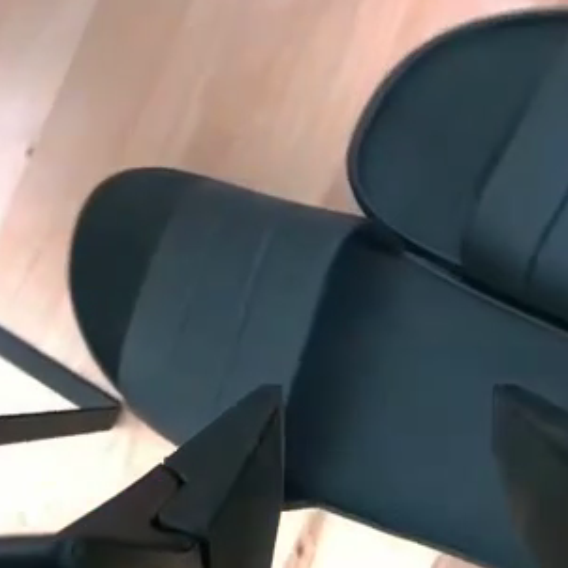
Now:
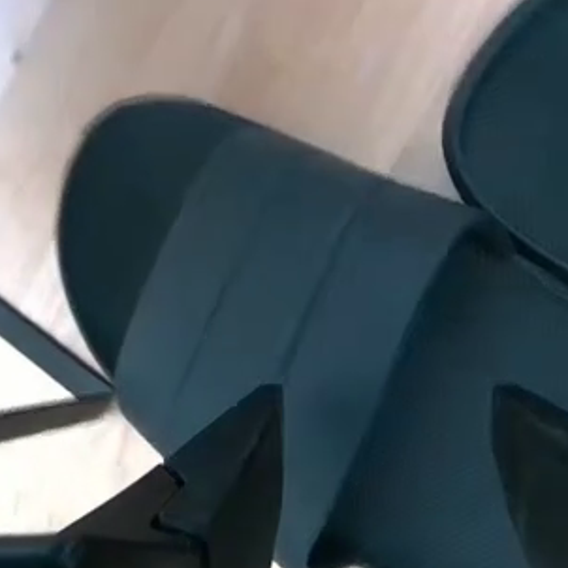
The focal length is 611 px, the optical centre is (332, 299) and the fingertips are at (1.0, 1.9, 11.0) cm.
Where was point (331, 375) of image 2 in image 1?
[269, 349]
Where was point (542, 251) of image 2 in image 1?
[425, 246]
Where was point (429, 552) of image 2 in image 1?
[373, 488]
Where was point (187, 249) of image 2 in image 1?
[164, 273]
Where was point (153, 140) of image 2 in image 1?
[135, 199]
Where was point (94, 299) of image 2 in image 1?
[99, 323]
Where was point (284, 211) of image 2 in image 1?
[230, 236]
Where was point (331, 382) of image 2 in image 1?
[269, 354]
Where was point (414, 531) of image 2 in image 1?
[362, 475]
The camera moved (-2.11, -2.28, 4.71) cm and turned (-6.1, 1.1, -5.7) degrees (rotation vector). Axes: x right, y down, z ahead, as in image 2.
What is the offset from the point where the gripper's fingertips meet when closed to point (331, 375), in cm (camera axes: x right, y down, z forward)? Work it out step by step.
Same point in image 1: (269, 349)
Lens distortion: small
Corrected for the turn = (269, 349) rotated by (6.1, -1.1, 5.7) degrees = (256, 277)
Shift in y = 277 - 375 = -98 px
Pixels from centre = 277 - 299 = -22 px
Depth = (focal length * move down - pixels from centre * move ahead) / shift = (611 * (-2.28) - (-22) * 4.71) / (-98) = (-1393.08 - (-103.62)) / (-98) = -1289.46 / (-98) = 13.2 cm
Right of the camera = (x - centre x) * depth / focal length = (331 - 332) * 13.2 / 611 = 0.0 cm
Down from the camera = (y - centre y) * depth / focal length = (375 - 299) * 13.2 / 611 = 1.6 cm
From the fingertips = (right, down, depth) - fingertips = (0.0, 1.6, 13.2) - (1.0, 1.9, 11.0) = (-1.0, -0.3, 2.2) cm
If I closed now, would that point be between the fingertips? no
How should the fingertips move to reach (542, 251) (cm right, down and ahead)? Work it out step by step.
Same point in image 1: (425, 246)
Lens distortion: small
Corrected for the turn = (425, 246) rotated by (6.1, -1.1, 5.7) degrees = (422, 189)
Shift in x = 422 - 542 = -120 px
Pixels from centre = 422 - 332 = 90 px
Depth = (focal length * move right - pixels from centre * move ahead) / shift = (611 * (-2.11) - 90 * 4.71) / (-120) = (-1289.21 - 423.9) / (-120) = -1713.11 / (-120) = 14.3 cm
Right of the camera = (x - centre x) * depth / focal length = (542 - 332) * 14.3 / 611 = 4.9 cm
Down from the camera = (y - centre y) * depth / focal length = (251 - 299) * 14.3 / 611 = -1.1 cm
From the fingertips = (right, down, depth) - fingertips = (4.9, -1.1, 14.3) - (1.0, 1.9, 11.0) = (3.9, -3.0, 3.3) cm
If I closed now, would that point be between the fingertips? no
